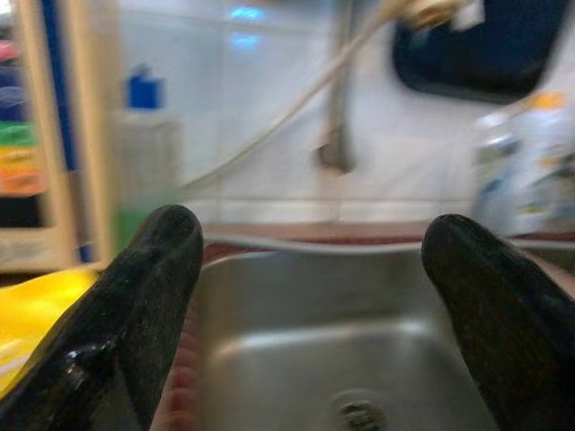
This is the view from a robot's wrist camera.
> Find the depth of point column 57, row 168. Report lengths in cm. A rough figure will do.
around 31 centimetres
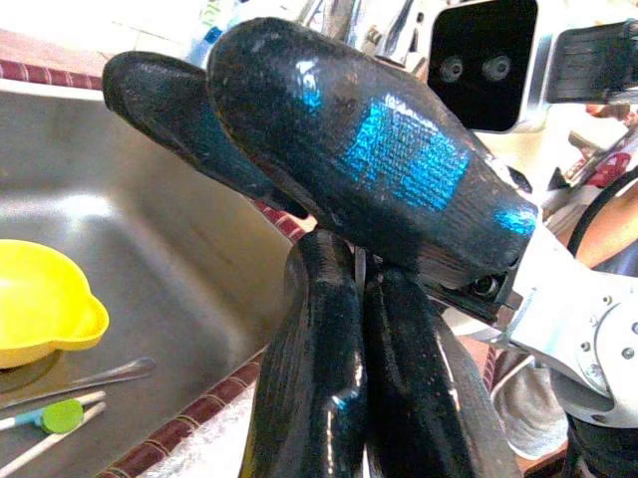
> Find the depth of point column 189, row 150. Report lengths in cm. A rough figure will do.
around 11 centimetres
